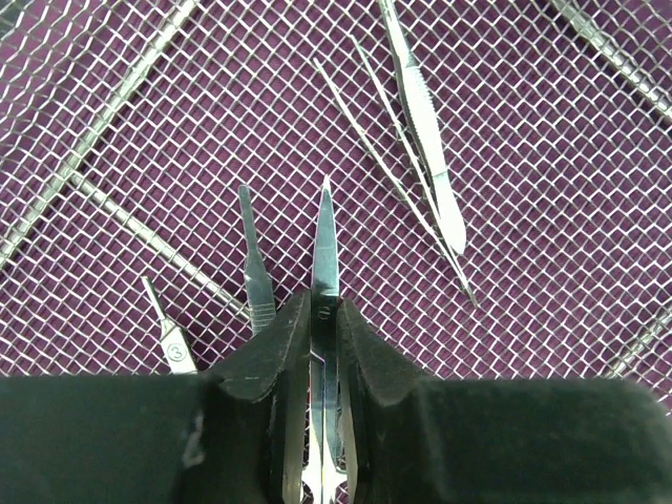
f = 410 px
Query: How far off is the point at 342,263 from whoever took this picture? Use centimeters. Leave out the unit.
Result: 15
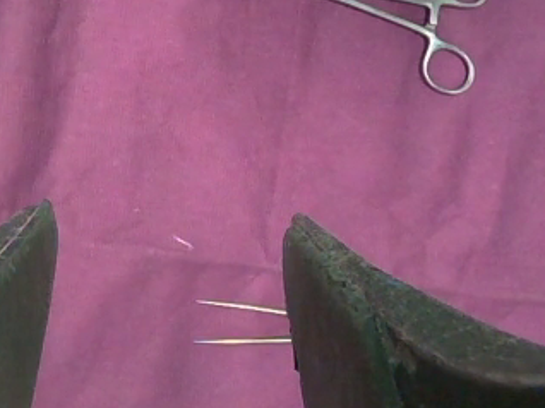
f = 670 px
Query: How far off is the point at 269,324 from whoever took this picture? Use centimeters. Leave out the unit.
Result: 31
